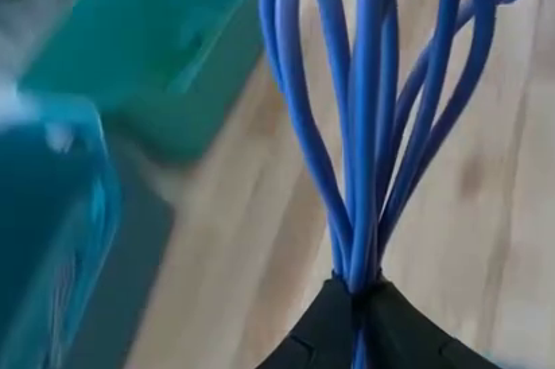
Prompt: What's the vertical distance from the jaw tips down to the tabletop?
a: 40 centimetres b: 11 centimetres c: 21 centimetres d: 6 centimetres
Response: c

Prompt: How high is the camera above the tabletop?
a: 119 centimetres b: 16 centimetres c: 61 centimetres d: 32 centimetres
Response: d

